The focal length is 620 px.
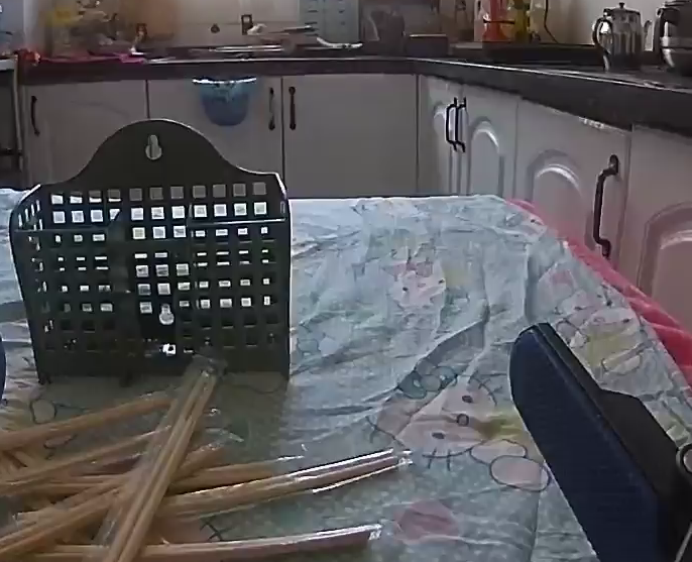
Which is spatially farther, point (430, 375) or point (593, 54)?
point (593, 54)

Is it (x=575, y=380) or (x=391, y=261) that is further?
(x=391, y=261)

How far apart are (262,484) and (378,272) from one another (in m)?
0.31

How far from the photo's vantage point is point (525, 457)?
325 mm

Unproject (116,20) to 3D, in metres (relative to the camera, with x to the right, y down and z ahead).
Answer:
(-0.846, -0.952, 2.036)

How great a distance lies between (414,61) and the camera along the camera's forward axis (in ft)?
5.70

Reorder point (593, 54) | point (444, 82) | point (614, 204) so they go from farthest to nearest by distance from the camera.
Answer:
point (444, 82), point (593, 54), point (614, 204)

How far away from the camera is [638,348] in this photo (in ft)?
1.37

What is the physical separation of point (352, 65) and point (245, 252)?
1522 millimetres

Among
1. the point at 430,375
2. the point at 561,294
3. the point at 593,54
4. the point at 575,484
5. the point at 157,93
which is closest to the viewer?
the point at 575,484

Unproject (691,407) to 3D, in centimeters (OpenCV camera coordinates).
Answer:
(22.1, 9.0, 34.8)

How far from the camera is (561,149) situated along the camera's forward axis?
0.87 meters

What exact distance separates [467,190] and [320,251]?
85.7 centimetres

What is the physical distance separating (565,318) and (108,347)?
0.34 metres

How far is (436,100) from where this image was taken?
5.296ft

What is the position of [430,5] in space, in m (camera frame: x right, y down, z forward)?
(0.337, -1.008, 2.137)

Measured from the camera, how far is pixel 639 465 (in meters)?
0.08

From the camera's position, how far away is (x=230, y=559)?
25.3 cm

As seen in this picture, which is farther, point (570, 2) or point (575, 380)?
point (570, 2)

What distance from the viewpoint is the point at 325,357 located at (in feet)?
1.43

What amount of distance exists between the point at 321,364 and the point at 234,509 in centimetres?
15.5

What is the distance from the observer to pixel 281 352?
1.349ft

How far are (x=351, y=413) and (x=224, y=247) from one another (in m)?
0.13
